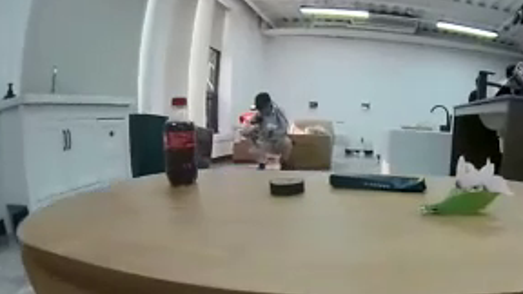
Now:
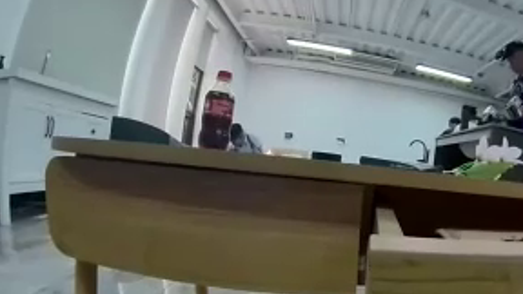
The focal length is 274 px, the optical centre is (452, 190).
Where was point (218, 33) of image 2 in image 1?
[230, 11]
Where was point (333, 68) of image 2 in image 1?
[352, 31]
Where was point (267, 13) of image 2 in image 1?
out of view
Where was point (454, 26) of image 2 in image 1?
out of view
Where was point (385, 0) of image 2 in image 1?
out of view
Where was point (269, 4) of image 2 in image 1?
out of view
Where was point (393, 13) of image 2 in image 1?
out of view
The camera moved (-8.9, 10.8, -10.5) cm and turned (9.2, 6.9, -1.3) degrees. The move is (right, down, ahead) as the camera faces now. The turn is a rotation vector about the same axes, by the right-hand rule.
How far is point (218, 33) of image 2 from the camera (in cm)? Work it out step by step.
Match in image 1: (230, 11)
Lens distortion: too large to triangulate
Estimated depth ≈ 332.4 cm
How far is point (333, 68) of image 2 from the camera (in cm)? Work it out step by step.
Match in image 1: (352, 31)
Lens distortion: too large to triangulate
Estimated depth ≈ 510.5 cm
